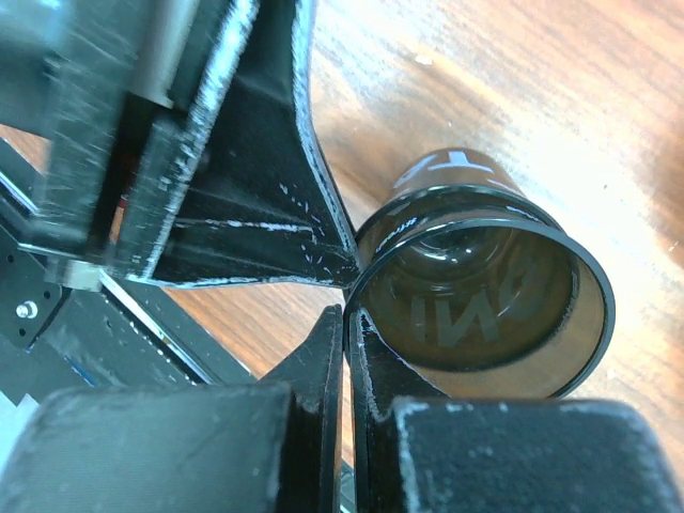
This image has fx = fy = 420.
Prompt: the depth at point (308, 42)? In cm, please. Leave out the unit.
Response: 9

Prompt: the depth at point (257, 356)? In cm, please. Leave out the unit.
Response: 29

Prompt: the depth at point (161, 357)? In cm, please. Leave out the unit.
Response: 31

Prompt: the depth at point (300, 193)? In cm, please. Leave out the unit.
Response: 13

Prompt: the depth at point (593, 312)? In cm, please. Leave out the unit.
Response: 14

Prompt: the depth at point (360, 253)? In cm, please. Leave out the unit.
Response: 15

